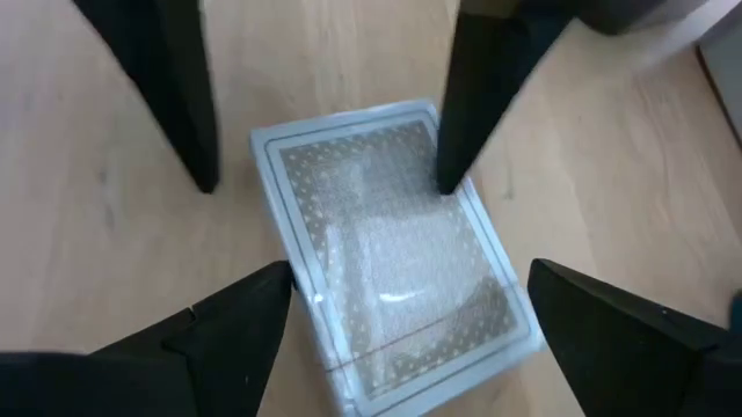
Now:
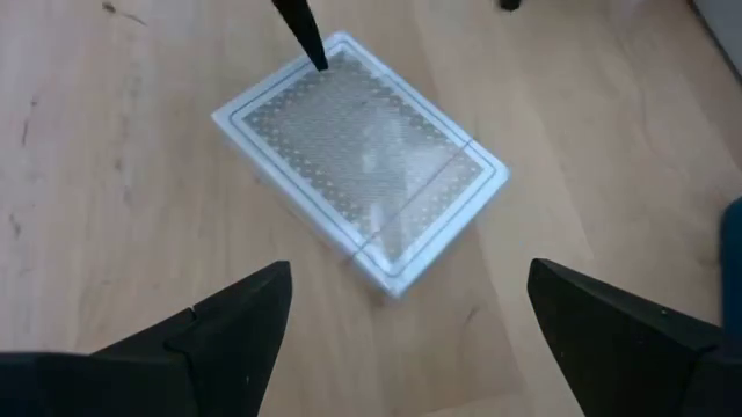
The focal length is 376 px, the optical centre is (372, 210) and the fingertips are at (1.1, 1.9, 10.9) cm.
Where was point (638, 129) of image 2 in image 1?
[660, 202]
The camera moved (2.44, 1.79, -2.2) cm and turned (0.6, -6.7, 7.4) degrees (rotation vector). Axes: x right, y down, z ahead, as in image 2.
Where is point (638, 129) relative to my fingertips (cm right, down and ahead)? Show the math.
Same point in image 1: (660, 202)
Lens distortion: small
Without the rotation = (660, 202) rotated by (-0.6, 6.7, -7.4) degrees = (733, 161)
Shift in x = 733 - 638 = 95 px
Pixels from centre = 733 - 372 = 361 px
Depth = (focal length × move right - pixels from centre × move ahead) / shift = (376 × 2.44 - 361 × (-2.2)) / 95 = (917.44 - (-794.2)) / 95 = 1711.64 / 95 = 18.0 cm
Right of the camera ≈ 12.9 cm
Down from the camera ≈ -4.0 cm
Offset = (right, down, depth) - fingertips = (12.9, -4.0, 18.0) - (1.1, 1.9, 10.9) = (11.8, -5.9, 7.1) cm
If I closed now, would that point be between the fingertips? no
